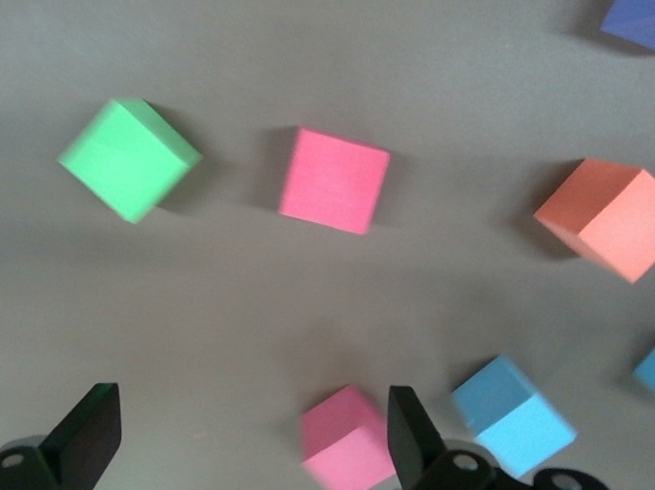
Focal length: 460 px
Which way should the gripper move sideways to get away from the pink block seen at (345, 448), left or right? left
The light blue block seen at (502, 407): which way does the pink block seen at (345, 448) have to move to get there, right or left? right
Is 0.3 m forward too short, in the sense that the gripper's fingertips would stop short of the pink block seen at (345, 448)? Write 1 for yes and 0 for no. 0
